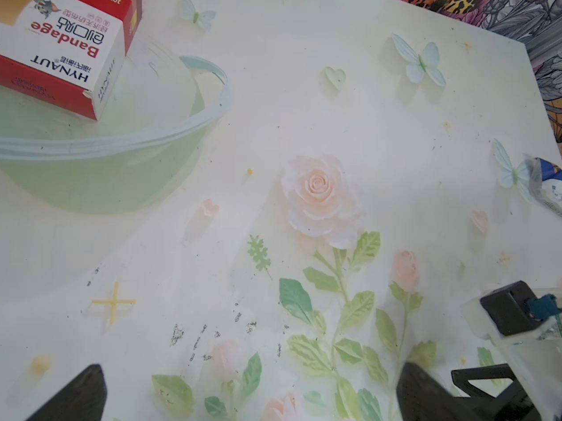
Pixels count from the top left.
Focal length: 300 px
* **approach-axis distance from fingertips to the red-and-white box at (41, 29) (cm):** 22
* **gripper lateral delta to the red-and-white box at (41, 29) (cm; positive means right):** -17
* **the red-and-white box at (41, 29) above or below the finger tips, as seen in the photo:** above
